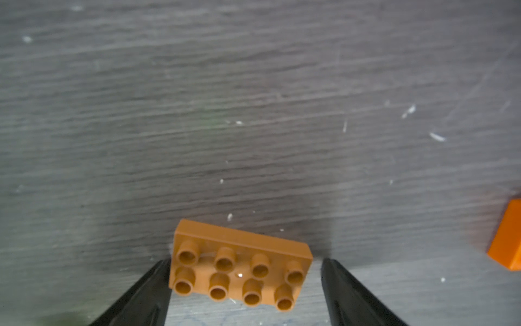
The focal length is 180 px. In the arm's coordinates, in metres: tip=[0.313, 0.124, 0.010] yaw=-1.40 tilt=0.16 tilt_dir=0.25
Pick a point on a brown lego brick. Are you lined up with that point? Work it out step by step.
Brown lego brick: at (250, 267)
Where the gripper would land: (254, 268)
Gap right in the image ≈ -0.002 m
Gap up in the image ≈ 0.012 m
Image right, in the arm's axes = (cos(yaw), sin(yaw)) = (cos(-1.40), sin(-1.40)) = (0.170, -0.985)
Image up, in the arm's axes = (-sin(yaw), cos(yaw)) = (0.985, 0.170)
Move = gap right × image right + gap up × image up = -0.002 × (0.170, -0.985) + 0.012 × (0.985, 0.170) = (0.011, 0.004) m
Goal = tip + move = (0.313, 0.124) + (0.011, 0.004) = (0.324, 0.128) m
Distance to move = √(0.011² + 0.004²) = 0.012 m
Lined up (within 0.02 m)? 0.012 < 0.02, so yes
